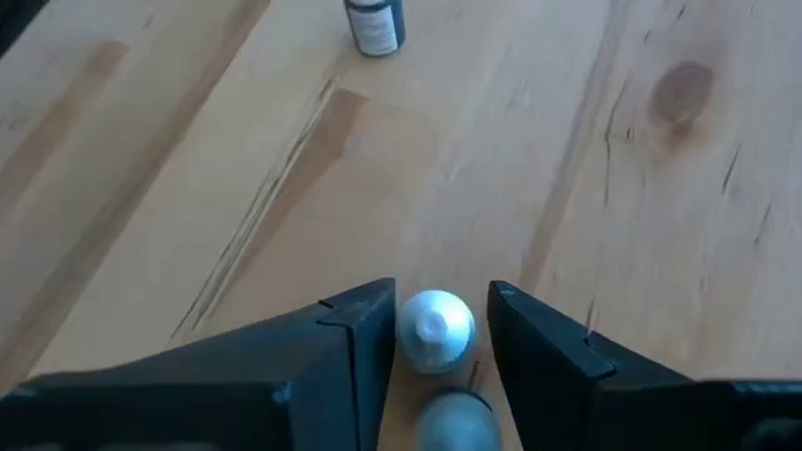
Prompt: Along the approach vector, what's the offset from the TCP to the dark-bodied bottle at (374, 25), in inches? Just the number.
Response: 2.2

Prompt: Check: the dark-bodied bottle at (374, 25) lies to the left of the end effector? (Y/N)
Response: Y.

